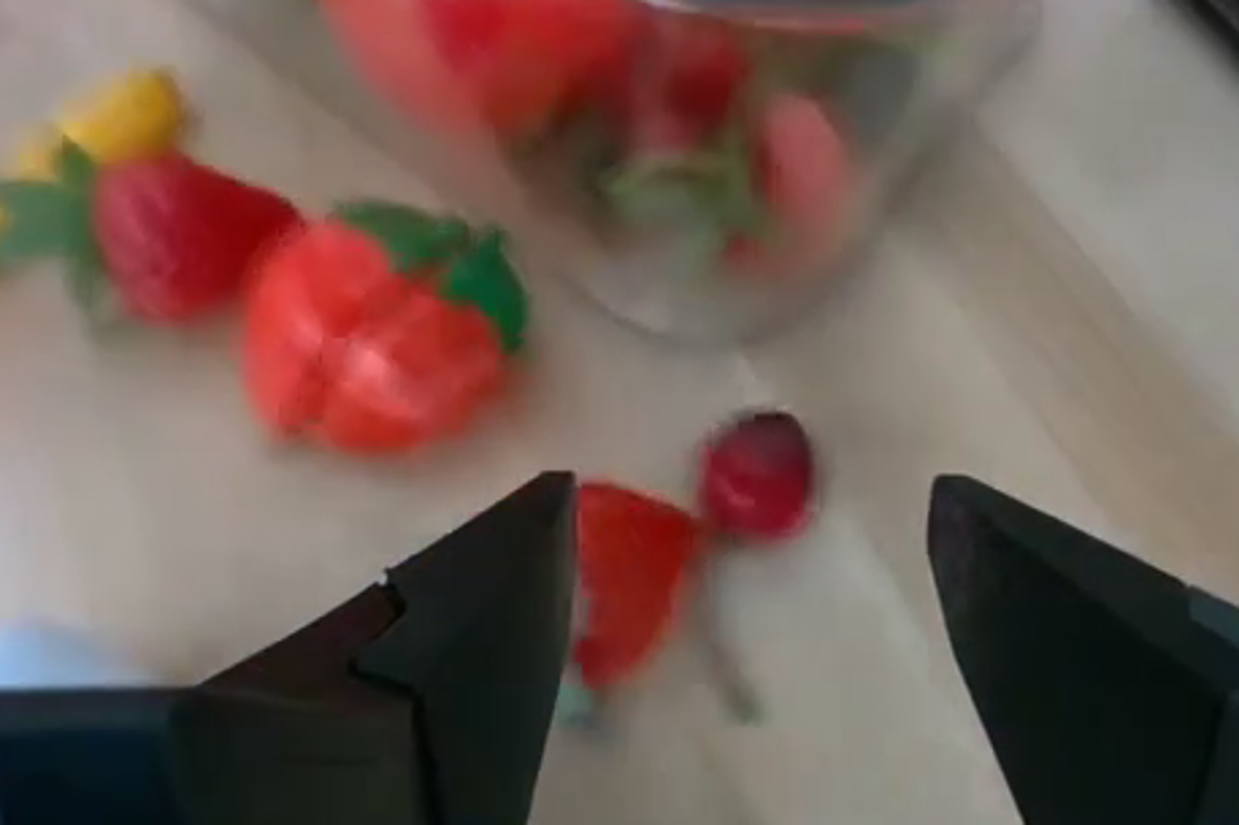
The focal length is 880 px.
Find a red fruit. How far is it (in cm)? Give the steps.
Position in the image: (756, 482)
Edge pixels: (756, 412), (756, 539)
Apparent size = 539 - 412 = 127 px
True size: about 2.2 cm
Distance from the camera = focal length * true size / apparent size = 880 * 2.2 / 127 = 15.2 cm
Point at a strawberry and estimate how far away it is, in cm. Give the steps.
Position in the image: (155, 223)
Edge pixels: (123, 300), (155, 155)
Apparent size = sqrt((155 - 123)^2 + (300 - 155)^2) = 148 px
True size: about 2.6 cm
Distance from the camera = focal length * true size / apparent size = 880 * 2.6 / 148 = 15.5 cm
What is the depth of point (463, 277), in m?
0.14
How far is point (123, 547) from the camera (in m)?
0.15
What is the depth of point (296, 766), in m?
0.04
